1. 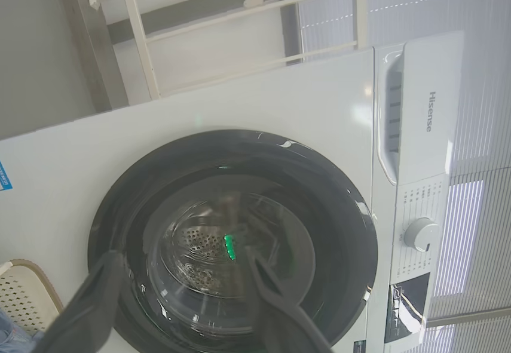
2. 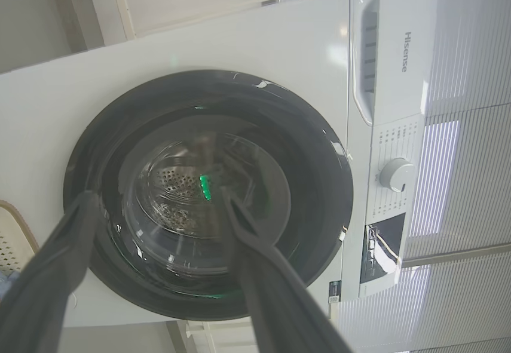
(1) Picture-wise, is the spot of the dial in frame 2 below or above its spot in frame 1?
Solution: above
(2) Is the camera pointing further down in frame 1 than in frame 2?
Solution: no
